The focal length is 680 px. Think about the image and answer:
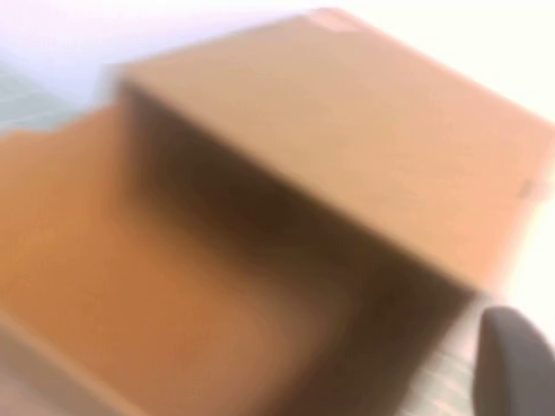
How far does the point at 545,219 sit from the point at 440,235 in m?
0.313

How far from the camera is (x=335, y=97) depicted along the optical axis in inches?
21.41

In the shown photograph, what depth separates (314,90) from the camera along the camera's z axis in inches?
21.26

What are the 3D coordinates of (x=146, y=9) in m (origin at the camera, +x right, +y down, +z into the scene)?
(-0.148, -0.225, 0.782)

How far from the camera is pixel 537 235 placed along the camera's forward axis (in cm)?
70.1

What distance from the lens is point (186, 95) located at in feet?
1.558

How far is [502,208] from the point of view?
0.485 meters

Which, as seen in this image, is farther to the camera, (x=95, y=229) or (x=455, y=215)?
(x=95, y=229)

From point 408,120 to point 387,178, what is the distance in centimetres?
11.0

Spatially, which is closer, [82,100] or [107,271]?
[107,271]

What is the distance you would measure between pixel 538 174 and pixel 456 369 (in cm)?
31.1

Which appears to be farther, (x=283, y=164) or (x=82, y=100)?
(x=82, y=100)

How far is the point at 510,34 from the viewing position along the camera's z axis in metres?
0.642

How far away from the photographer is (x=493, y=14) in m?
0.642

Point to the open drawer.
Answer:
(100,273)

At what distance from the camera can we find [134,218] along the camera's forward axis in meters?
0.600

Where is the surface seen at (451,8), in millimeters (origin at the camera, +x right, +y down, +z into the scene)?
(166, -190, 657)

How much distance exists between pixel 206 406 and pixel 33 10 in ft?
1.902
